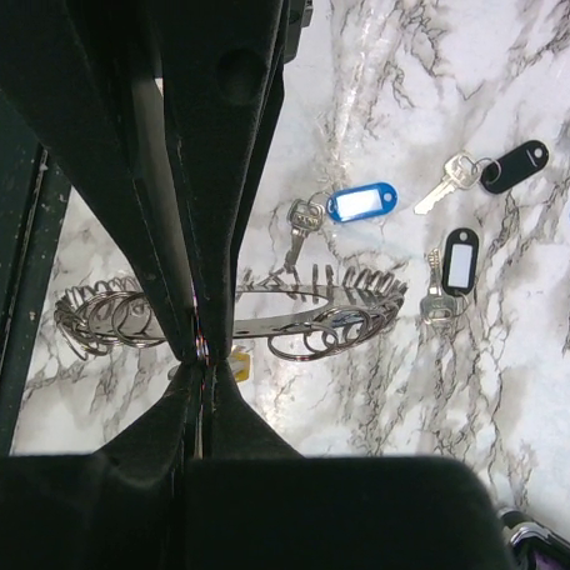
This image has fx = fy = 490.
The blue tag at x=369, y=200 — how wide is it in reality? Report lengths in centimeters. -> 2.2 centimeters
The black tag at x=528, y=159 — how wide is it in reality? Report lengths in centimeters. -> 2.1 centimeters
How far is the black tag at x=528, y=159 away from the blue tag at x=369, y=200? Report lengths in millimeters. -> Roughly 110 millimeters in a straight line.
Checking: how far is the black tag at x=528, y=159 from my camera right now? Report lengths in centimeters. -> Maybe 33.1 centimeters.
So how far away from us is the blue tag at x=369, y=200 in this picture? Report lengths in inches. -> That's 13.4 inches.
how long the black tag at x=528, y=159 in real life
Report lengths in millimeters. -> 50 millimeters or so.
